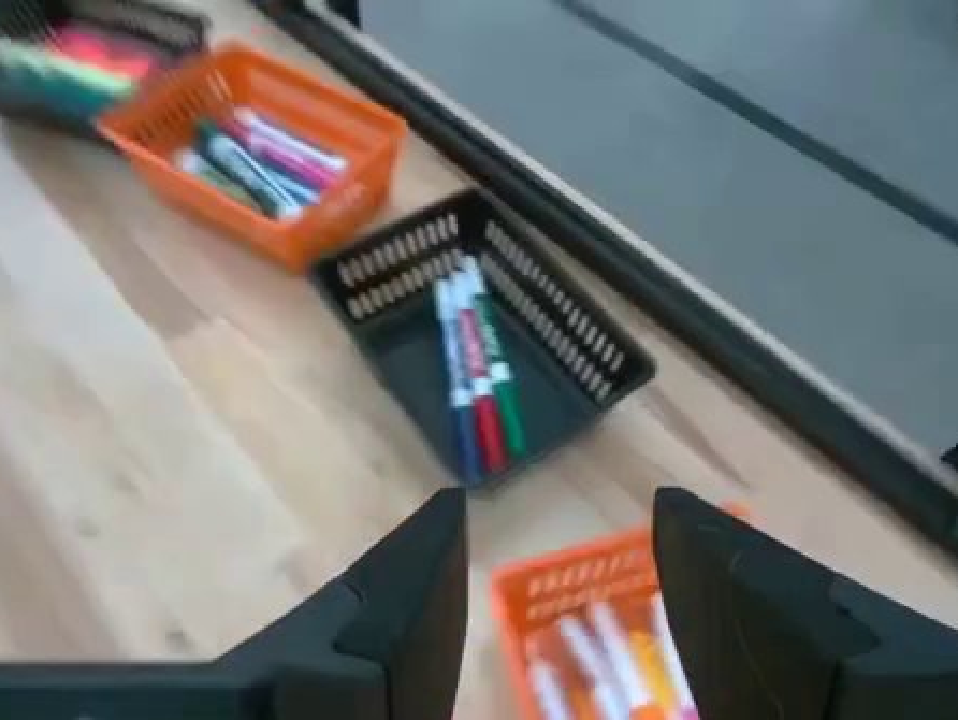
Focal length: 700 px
How far the fingers are from the markers near (475, 377)? Use a full sentence. -> Measured at the fingertips, my distance to the markers near (475, 377) is 26.8 cm.
